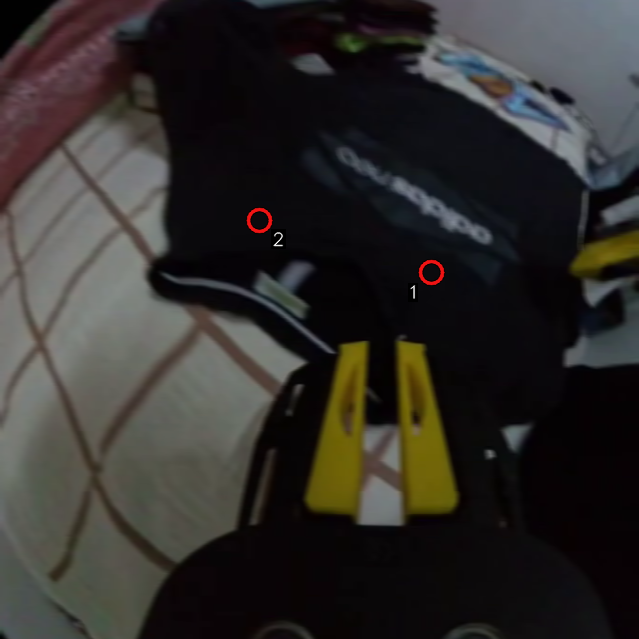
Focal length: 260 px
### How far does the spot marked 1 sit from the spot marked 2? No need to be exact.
Straight line: 22 cm.

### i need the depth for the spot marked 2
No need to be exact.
Looks like 32 cm.

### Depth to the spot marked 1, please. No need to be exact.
30 cm or so.

